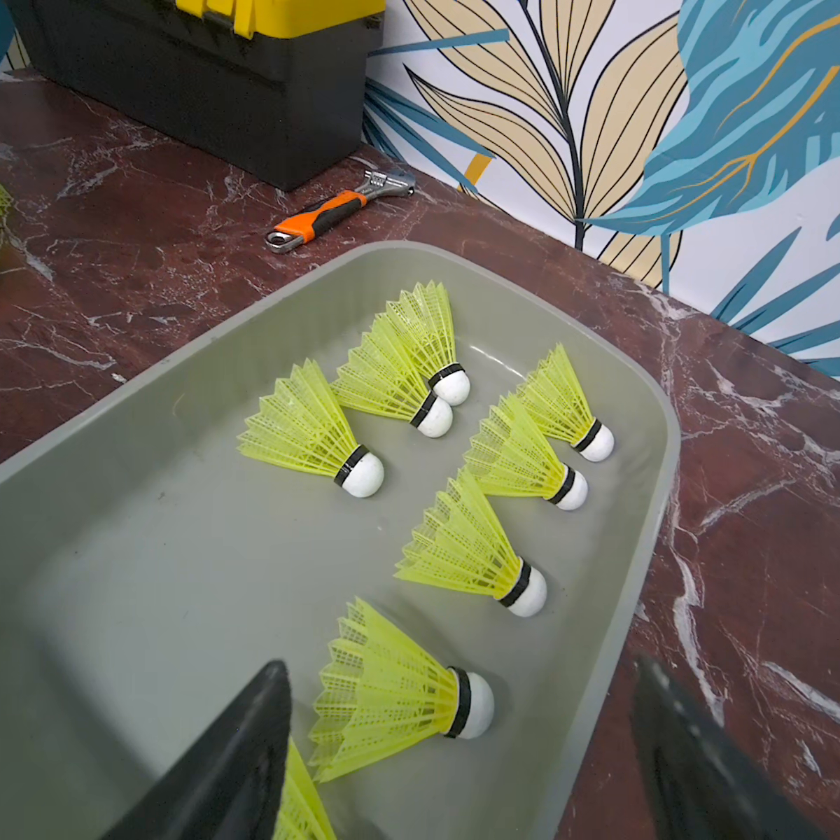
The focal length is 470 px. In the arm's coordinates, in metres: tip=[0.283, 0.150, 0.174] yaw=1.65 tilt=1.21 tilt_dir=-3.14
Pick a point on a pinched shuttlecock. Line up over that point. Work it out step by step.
Pinched shuttlecock: pixel (394, 701)
Spot straight below the gripper: (385, 789)
Gap right in the picture ≈ -0.003 m
Gap up in the picture ≈ 0.022 m
Picture right, in the arm's axes = (cos(yaw), sin(yaw)) = (cos(1.65), sin(1.65)) = (-0.079, 0.997)
Picture up, in the arm's axes = (-sin(yaw), cos(yaw)) = (-0.997, -0.079)
Move = gap right × picture right + gap up × picture up = -0.003 × (-0.079, 0.997) + 0.022 × (-0.997, -0.079) = (-0.022, -0.005) m
Target = tip + move = (0.283, 0.150) + (-0.022, -0.005) = (0.261, 0.145) m
Length of the move = √((-0.022)² + (-0.005)²) = 0.023 m
Already lined up (within 0.02 m)? 0.023 ≥ 0.02, so no
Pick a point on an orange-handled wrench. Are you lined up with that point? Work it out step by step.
Orange-handled wrench: pixel (324, 214)
Spot straight below the gripper: (385, 789)
Gap right in the picture ≈ -0.107 m
Gap up in the picture ≈ 0.404 m
Picture right, in the arm's axes = (cos(yaw), sin(yaw)) = (cos(1.65), sin(1.65)) = (-0.079, 0.997)
Picture up, in the arm's axes = (-sin(yaw), cos(yaw)) = (-0.997, -0.079)
Move = gap right × picture right + gap up × picture up = -0.107 × (-0.079, 0.997) + 0.404 × (-0.997, -0.079) = (-0.394, -0.139) m
Target = tip + move = (0.283, 0.150) + (-0.394, -0.139) = (-0.111, 0.011) m
Length of the move = √((-0.394)² + (-0.139)²) = 0.418 m
Lined up (within 0.02 m)? 0.418 ≥ 0.02, so no
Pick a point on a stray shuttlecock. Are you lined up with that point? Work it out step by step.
Stray shuttlecock: pixel (552, 397)
Spot straight below the gripper: (385, 789)
Gap right in the picture ≈ 0.085 m
Gap up in the picture ≈ 0.198 m
Picture right, in the arm's axes = (cos(yaw), sin(yaw)) = (cos(1.65), sin(1.65)) = (-0.079, 0.997)
Picture up, in the arm's axes = (-sin(yaw), cos(yaw)) = (-0.997, -0.079)
Move = gap right × picture right + gap up × picture up = 0.085 × (-0.079, 0.997) + 0.198 × (-0.997, -0.079) = (-0.204, 0.069) m
Target = tip + move = (0.283, 0.150) + (-0.204, 0.069) = (0.079, 0.219) m
Length of the move = √((-0.204)² + 0.069²) = 0.215 m
Lined up (within 0.02 m)? 0.215 ≥ 0.02, so no
